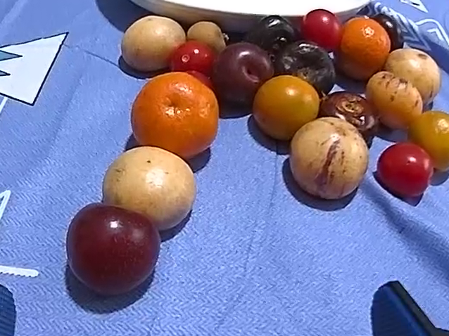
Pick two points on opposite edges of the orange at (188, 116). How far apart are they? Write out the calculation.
True size ≈ 4.5 cm
Edge pixels: (135, 99), (217, 126)
Apparent size = √((217 − 135)² + (126 − 99)²) = 86 px
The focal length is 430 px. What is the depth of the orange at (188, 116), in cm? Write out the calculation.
Depth = focal length × true size ÷ apparent size = 430 × 4.5 ÷ 86 = 22.5 cm
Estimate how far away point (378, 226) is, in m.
0.214
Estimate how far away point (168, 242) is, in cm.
20.6
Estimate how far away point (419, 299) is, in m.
0.183
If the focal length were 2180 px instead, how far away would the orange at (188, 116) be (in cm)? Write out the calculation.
Depth = focal length × true size ÷ apparent size = 2180 × 4.5 ÷ 86 = 114.1 cm
